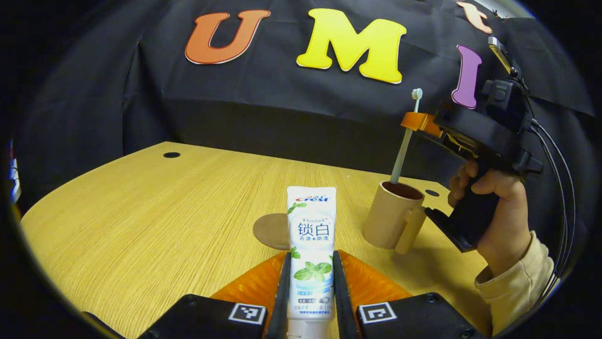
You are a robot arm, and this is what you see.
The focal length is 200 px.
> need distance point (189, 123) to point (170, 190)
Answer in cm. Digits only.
36.8
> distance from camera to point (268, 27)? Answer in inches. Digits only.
19.9
